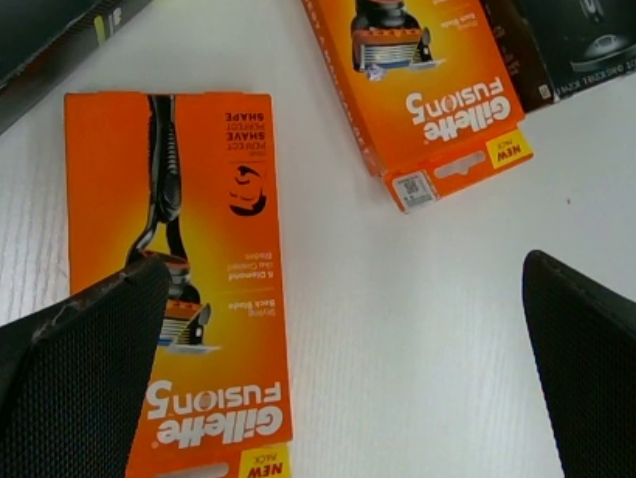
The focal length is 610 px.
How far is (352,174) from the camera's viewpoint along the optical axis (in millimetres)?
348

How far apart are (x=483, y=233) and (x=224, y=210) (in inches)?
6.43

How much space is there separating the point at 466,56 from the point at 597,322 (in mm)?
275

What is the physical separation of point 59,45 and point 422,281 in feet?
0.74

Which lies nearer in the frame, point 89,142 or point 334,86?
point 89,142

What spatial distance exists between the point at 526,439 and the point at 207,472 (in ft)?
0.64

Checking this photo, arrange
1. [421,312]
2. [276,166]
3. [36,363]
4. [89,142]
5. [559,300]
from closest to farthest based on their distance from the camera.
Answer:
[36,363] → [559,300] → [89,142] → [276,166] → [421,312]

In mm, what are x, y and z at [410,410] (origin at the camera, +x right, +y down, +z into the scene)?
(53, 98, 355)

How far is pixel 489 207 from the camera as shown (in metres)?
0.37

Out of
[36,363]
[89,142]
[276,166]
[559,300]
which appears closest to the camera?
[36,363]

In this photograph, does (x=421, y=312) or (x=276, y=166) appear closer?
(x=276, y=166)

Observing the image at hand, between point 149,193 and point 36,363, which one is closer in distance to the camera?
point 36,363

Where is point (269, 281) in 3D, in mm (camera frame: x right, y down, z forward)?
(-24, 21, 309)

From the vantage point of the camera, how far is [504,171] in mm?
377

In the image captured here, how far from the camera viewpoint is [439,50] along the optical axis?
1.120 feet

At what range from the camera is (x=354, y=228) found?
13.69 inches

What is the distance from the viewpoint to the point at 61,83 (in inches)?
11.86

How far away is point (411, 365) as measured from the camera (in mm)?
356

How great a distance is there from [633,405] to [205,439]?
242mm

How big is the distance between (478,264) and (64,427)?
30.3 cm

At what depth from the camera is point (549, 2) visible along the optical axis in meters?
0.33

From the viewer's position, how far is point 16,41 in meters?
0.25

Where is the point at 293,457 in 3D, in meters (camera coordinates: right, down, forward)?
(-0.013, 0.116, 0.335)
